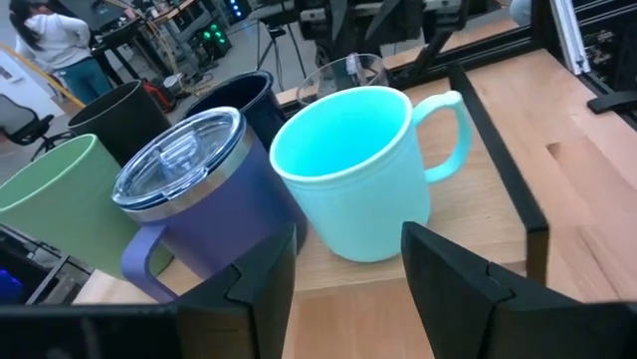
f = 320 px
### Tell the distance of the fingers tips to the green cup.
approximately 22.4 centimetres

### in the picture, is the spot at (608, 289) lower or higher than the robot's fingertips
lower

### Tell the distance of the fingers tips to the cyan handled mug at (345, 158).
approximately 12.5 centimetres

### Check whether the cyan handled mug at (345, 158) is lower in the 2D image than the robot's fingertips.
no

